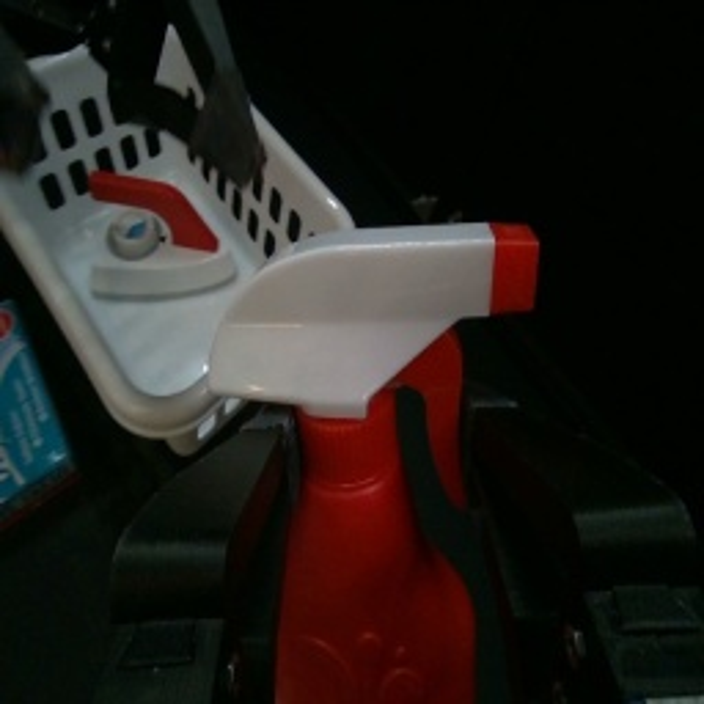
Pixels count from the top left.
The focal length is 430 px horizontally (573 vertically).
Which is the closer of the two, the surface at [306, 655] or the surface at [215, 312]?
Answer:
the surface at [306, 655]
how far the surface at [334, 262] from the surface at [504, 422]
In centimetres, please. No need to be exact. Say it as you would aloud.
Answer:
five centimetres
Now determine: the surface at [31, 521] or the surface at [504, 422], which is farther from the camera?
Answer:
the surface at [31, 521]
distance from the surface at [122, 350] to the surface at [31, 521] in centimetres? No need to be exact. Say it as you would aloud.
Answer:
twelve centimetres
Depth reading at the surface at [334, 262] in centimetres? No need to be exact. Say it as you would aloud.
Answer:
ten centimetres
